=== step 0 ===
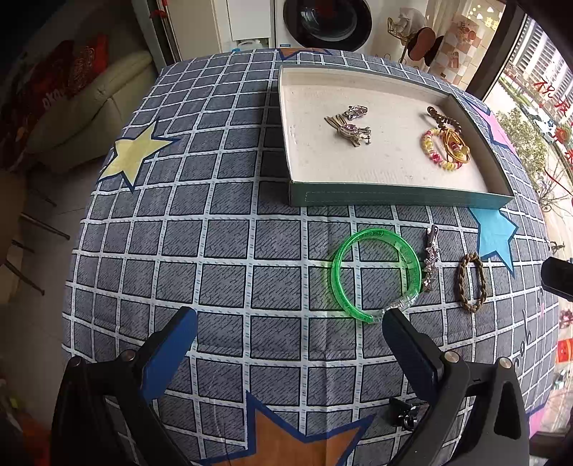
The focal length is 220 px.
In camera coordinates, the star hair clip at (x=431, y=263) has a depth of 0.165m.
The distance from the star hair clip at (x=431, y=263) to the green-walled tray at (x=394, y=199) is 0.066m.
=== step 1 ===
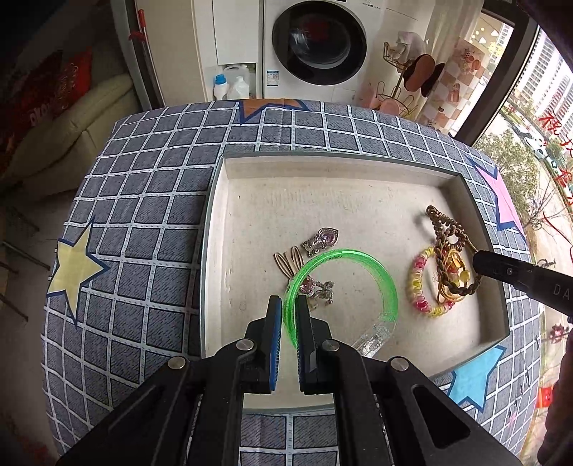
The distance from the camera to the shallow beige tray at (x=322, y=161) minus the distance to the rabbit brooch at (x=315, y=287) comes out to 0.033m.
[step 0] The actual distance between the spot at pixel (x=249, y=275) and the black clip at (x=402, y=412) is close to 0.174m.
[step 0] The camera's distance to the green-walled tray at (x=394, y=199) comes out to 0.179m.
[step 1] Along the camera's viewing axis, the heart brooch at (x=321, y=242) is 0.185m out.
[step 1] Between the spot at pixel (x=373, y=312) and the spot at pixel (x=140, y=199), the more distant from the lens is the spot at pixel (x=140, y=199).
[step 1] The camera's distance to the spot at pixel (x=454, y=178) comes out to 0.218m.
